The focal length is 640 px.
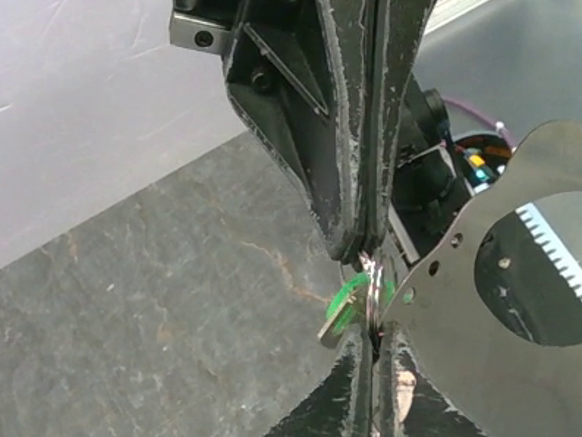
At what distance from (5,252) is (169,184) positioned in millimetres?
274

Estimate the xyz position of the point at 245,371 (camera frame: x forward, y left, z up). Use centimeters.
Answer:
(61.5, 4.2, -14.8)

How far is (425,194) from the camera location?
60.7cm

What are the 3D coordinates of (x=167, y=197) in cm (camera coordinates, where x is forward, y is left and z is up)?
(85.3, 15.5, 2.6)

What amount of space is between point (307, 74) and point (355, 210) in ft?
0.161

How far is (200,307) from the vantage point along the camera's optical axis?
69.9 centimetres

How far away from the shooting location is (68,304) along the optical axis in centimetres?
80.8

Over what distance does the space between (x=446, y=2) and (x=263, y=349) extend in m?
0.518

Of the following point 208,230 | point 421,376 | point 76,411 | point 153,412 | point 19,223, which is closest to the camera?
point 421,376

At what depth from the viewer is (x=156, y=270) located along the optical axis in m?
0.771

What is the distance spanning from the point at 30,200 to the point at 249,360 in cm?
45.5

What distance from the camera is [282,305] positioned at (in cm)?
64.7

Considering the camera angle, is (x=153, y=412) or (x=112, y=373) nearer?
(x=153, y=412)

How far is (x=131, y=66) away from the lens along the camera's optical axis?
2.710ft

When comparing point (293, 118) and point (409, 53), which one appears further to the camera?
point (293, 118)

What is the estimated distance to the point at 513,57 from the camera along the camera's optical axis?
720mm

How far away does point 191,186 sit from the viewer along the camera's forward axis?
2.778 feet

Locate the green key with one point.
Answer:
(345,304)
